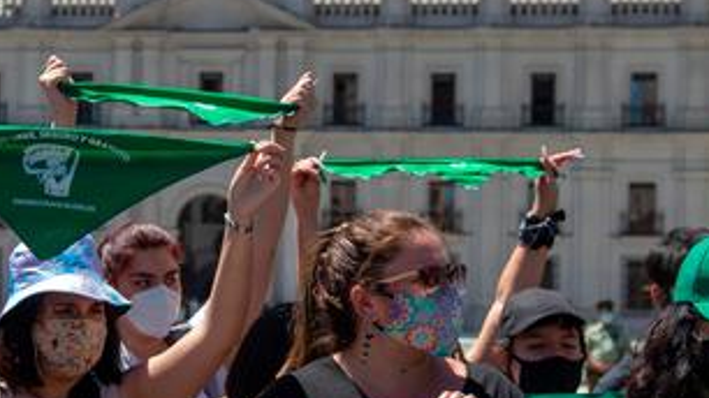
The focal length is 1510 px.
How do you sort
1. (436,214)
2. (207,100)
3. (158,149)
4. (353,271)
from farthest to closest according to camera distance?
(436,214) > (207,100) > (158,149) > (353,271)

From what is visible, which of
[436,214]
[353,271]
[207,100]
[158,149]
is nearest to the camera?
[353,271]

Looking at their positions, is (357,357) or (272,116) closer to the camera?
(357,357)

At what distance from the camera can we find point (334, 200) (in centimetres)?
4490

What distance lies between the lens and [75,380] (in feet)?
11.5

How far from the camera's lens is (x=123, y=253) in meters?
4.89

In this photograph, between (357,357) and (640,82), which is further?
(640,82)

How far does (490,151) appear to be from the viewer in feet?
144

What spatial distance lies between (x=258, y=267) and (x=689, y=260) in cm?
110

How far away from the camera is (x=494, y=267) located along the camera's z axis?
43699mm

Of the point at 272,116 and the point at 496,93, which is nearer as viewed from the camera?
the point at 272,116

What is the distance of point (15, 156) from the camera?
429 cm

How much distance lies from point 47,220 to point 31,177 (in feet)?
0.93

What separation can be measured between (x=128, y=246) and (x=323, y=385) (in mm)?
1775

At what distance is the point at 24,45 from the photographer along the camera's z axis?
4563 centimetres

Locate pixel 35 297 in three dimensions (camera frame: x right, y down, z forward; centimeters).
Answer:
(-75, 23, 352)

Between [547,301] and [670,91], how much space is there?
40933 millimetres

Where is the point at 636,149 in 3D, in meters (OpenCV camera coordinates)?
(8.20, -1.43, 44.82)

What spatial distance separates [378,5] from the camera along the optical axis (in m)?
45.8

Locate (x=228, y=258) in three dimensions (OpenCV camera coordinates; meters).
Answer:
(-0.32, 0.15, 3.75)

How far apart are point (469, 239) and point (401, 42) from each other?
6221 millimetres

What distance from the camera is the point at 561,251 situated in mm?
44520

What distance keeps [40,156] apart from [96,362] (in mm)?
930
